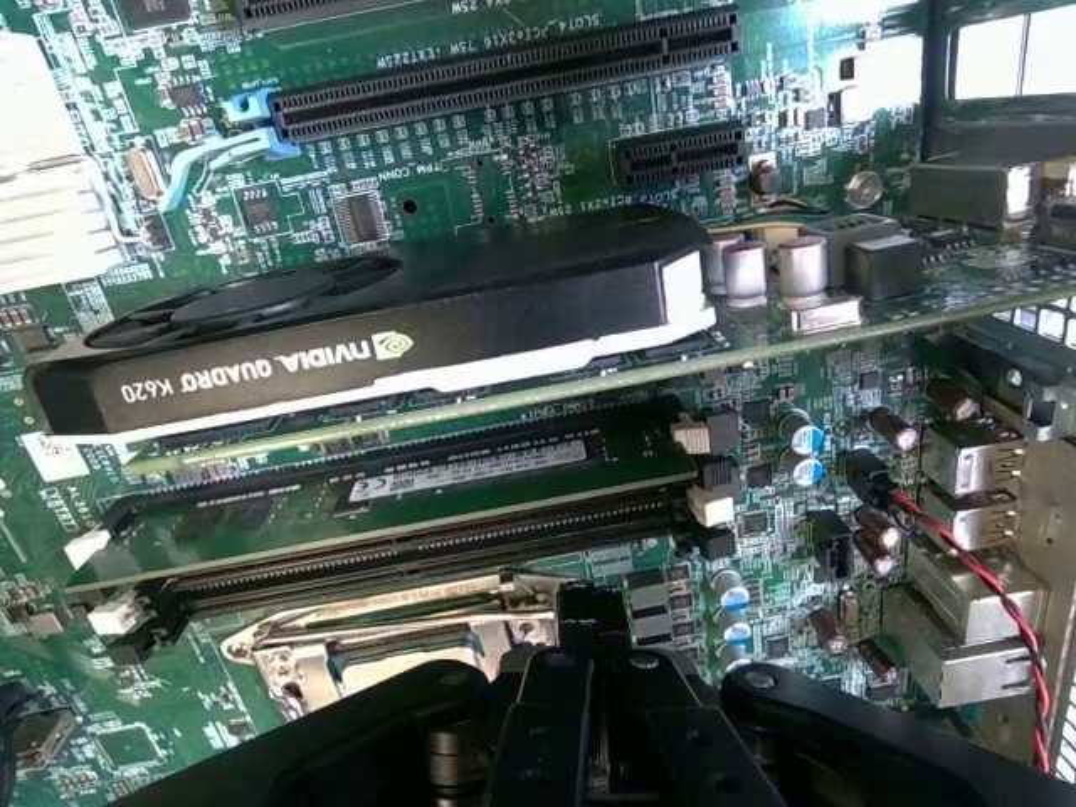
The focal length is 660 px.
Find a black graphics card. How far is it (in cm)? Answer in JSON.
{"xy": [491, 306], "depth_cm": 7.9}
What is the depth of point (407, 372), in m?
0.081
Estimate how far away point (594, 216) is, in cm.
12.1
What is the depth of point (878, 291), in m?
0.088
